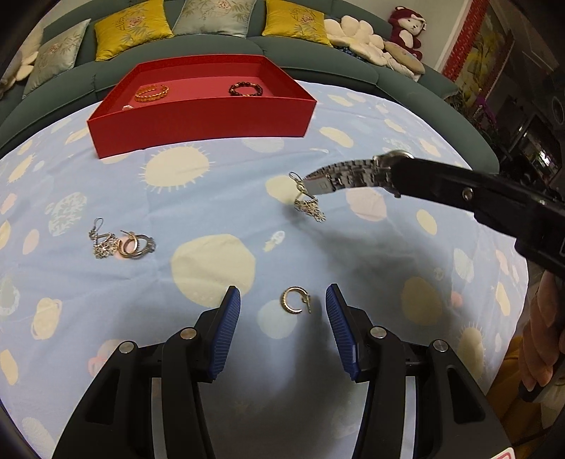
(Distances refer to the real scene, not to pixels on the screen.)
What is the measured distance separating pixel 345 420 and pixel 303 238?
0.131m

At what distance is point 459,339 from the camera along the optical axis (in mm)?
136

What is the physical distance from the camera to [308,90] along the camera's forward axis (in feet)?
1.139

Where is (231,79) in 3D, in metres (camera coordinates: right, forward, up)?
(-0.096, 0.317, 0.290)

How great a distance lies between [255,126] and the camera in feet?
0.679

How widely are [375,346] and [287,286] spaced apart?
7.6 cm

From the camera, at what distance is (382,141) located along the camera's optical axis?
0.290 m

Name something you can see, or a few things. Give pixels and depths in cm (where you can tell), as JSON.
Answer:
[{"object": "polished steel link watch", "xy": [353, 175], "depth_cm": 11.0}, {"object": "gold hoop earring", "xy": [296, 300]}]

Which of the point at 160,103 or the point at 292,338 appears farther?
the point at 160,103

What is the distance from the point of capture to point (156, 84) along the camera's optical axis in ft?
0.886

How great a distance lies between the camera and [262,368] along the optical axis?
107mm

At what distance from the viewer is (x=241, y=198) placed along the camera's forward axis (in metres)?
0.168

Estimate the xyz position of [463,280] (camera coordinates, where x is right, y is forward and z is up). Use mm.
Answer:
(194, 175, -47)

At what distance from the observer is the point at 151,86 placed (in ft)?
0.826

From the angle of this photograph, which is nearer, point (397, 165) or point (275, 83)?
point (397, 165)

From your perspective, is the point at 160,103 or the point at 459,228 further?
the point at 459,228

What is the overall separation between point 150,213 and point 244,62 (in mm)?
350

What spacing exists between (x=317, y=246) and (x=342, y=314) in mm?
74
